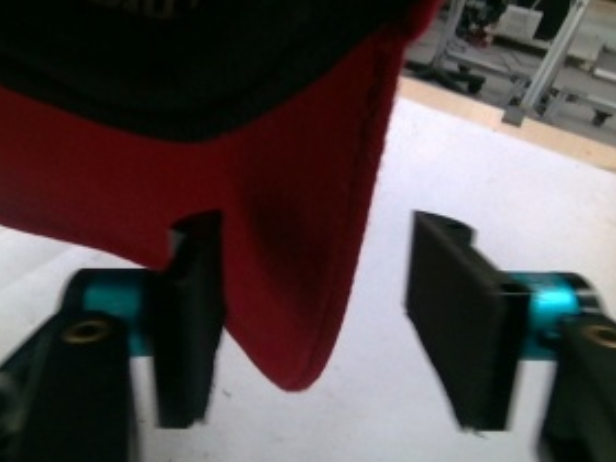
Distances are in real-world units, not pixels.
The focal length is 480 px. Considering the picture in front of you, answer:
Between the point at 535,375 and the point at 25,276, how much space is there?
264 mm

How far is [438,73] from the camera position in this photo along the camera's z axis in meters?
2.24

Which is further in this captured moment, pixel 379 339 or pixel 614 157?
pixel 614 157

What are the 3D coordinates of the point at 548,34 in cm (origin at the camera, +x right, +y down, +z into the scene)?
(141.2, -116.1, 290.2)

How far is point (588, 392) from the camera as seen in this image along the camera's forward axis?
64mm

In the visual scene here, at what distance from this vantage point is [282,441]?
0.20 meters

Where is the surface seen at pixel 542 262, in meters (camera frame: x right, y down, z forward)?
(0.151, 0.021, 0.321)

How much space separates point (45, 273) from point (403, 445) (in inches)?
7.59

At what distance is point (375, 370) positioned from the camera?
0.23 metres

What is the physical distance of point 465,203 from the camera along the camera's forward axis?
0.36 m

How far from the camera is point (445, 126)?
18.17 inches

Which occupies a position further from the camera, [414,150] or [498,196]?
[414,150]

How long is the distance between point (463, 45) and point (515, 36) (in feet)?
1.05

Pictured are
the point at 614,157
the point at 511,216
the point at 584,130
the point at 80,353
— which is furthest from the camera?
the point at 584,130

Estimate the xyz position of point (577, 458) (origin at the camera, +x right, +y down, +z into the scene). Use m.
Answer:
(0.039, 0.033, 0.072)

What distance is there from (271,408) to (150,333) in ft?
0.48

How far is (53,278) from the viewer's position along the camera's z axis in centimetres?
23.8

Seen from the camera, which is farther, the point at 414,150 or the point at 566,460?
the point at 414,150

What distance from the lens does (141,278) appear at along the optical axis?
0.251ft

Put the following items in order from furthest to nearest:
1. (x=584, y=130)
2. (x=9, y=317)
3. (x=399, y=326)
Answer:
(x=584, y=130)
(x=399, y=326)
(x=9, y=317)

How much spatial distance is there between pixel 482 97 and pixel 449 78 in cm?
17.5

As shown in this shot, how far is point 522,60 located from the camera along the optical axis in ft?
9.19

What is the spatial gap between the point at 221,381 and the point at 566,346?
0.17m
